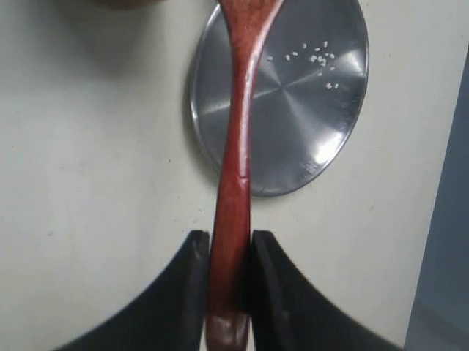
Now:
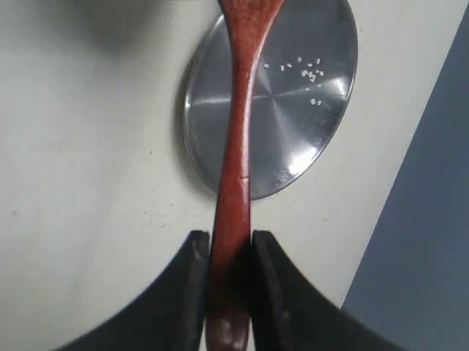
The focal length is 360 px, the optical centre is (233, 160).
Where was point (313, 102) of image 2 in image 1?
[329, 86]
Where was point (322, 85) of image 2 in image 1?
[336, 67]
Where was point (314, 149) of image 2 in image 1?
[340, 134]
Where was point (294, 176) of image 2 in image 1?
[323, 165]
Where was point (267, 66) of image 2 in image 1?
[270, 58]
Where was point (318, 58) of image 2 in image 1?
[325, 40]
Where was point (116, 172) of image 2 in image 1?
[139, 183]
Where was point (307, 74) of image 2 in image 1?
[316, 59]
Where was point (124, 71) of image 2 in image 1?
[127, 86]
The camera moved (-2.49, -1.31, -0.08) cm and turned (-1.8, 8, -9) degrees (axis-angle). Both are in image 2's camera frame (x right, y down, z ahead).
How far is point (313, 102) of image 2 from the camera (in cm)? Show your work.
Same point in image 1: (329, 86)
Lens distortion: small
Without the rotation = (329, 86) rotated by (1.8, -8, 9) degrees = (288, 88)
Parallax in x = 288 - 313 = -25 px
Pixels from centre = 288 - 233 = 55 px
Depth = (focal length * move right - pixels from centre * move ahead) / parallax = (360 * (-2.49) - 55 * (-0.08)) / (-25) = (-896.4 - (-4.4)) / (-25) = -892 / (-25) = 35.7 cm
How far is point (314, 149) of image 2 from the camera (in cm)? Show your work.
Same point in image 1: (340, 134)
Lens distortion: small
Without the rotation = (340, 134) rotated by (1.8, -8, 9) degrees = (291, 136)
Parallax in x = 291 - 314 = -23 px
Pixels from centre = 291 - 233 = 58 px
Depth = (focal length * move right - pixels from centre * move ahead) / parallax = (360 * (-2.49) - 58 * (-0.08)) / (-23) = (-896.4 - (-4.64)) / (-23) = -891.76 / (-23) = 38.8 cm
